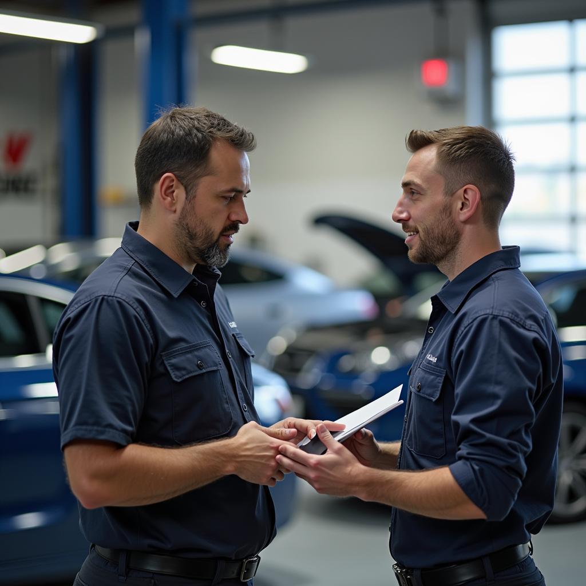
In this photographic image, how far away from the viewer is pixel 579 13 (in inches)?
513

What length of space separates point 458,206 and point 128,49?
1529 centimetres

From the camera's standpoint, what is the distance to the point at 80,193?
12172 millimetres

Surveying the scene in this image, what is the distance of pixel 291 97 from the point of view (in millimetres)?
14898

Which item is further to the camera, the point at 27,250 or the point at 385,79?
the point at 385,79

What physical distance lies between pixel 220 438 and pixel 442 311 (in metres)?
0.60

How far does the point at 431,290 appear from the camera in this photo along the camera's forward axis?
20.6 feet

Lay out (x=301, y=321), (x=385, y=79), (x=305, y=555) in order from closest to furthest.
(x=305, y=555)
(x=301, y=321)
(x=385, y=79)

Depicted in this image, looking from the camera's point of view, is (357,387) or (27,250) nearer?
(357,387)

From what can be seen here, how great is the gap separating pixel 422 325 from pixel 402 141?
897 cm

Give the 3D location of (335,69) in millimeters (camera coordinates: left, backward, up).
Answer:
(-692, -14453, 3625)

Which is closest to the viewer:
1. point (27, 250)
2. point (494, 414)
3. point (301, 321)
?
point (494, 414)

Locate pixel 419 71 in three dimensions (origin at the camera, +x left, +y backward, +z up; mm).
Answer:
(-1919, -13547, 3363)

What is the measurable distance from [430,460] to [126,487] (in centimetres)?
66

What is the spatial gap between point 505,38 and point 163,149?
41.2ft

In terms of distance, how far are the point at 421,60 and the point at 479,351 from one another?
40.7 ft

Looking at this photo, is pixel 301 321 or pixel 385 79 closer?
pixel 301 321

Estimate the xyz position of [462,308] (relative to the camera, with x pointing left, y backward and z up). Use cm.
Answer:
(-37, -197, -3)

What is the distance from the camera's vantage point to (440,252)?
2090 millimetres

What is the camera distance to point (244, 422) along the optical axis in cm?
212

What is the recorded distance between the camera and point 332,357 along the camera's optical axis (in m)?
5.36

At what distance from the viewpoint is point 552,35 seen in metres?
13.3

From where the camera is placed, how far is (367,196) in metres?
14.2
